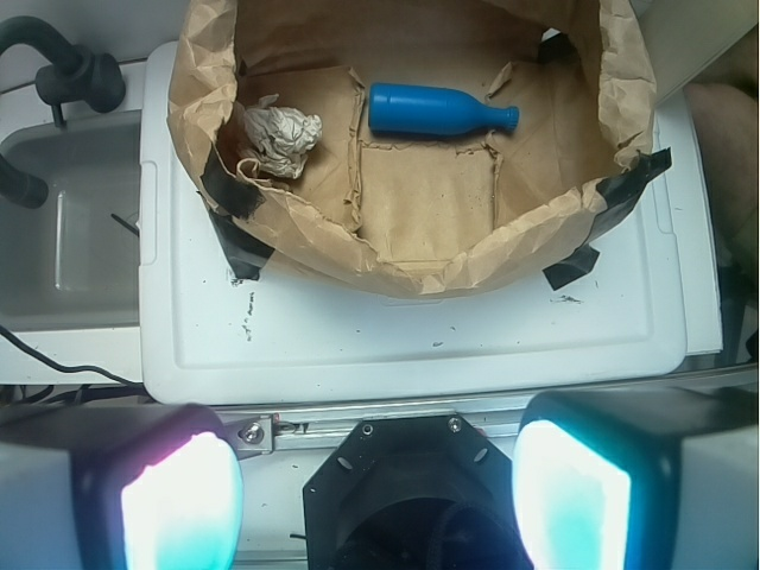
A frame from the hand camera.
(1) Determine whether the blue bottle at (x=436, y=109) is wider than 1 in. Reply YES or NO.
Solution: YES
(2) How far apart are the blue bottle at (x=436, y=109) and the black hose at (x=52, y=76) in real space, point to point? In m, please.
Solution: 0.311 m
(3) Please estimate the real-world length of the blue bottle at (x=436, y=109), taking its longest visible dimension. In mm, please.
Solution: 116 mm
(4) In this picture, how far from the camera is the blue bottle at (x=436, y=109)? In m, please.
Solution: 0.291 m
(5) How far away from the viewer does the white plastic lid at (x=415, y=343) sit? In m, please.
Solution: 0.303 m
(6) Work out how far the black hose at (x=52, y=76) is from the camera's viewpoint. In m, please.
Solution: 0.291 m
